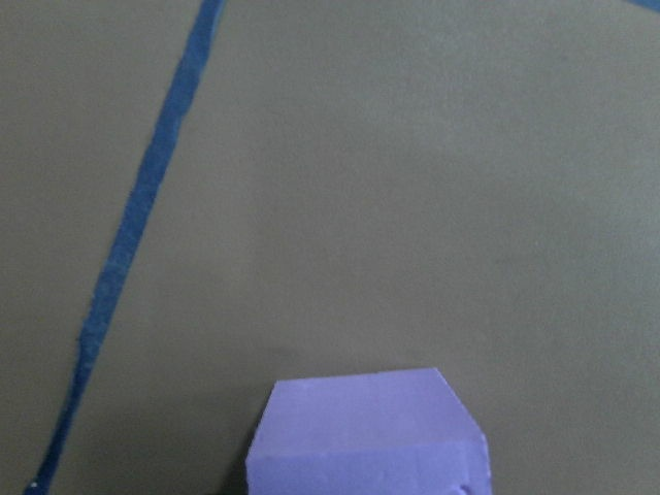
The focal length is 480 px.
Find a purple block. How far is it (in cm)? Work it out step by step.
Position in the image: (393, 432)
Opposite edges: (257, 431), (481, 431)
Apparent size = 481 - 257 = 224 px
Physical size ≈ 5.6 cm
Depth = focal length · physical size / apparent size = 480 · 5.6 / 224 = 12.0 cm
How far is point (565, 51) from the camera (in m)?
0.17
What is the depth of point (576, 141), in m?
0.17
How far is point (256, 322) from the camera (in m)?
0.18
